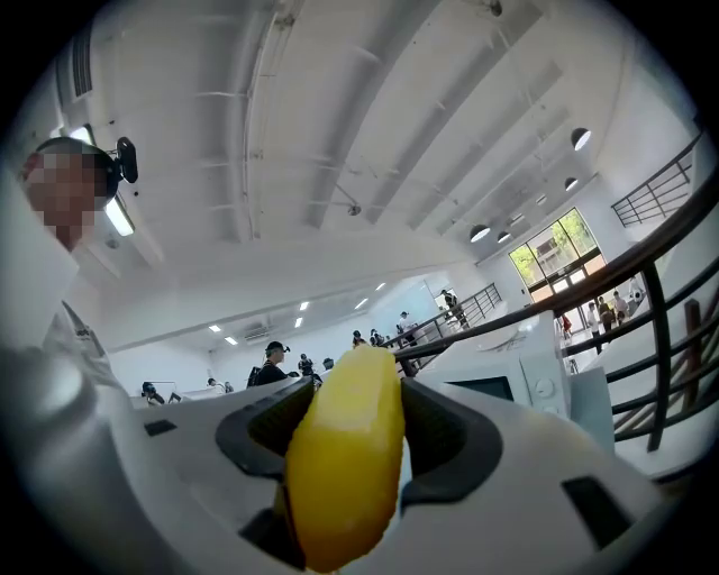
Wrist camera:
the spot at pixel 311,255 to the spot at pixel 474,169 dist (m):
4.12
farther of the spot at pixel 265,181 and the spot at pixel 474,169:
spot at pixel 474,169
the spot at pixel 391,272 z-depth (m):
3.68
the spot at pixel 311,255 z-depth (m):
3.01
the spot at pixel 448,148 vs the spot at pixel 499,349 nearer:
spot at pixel 499,349
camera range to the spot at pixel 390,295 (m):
6.55
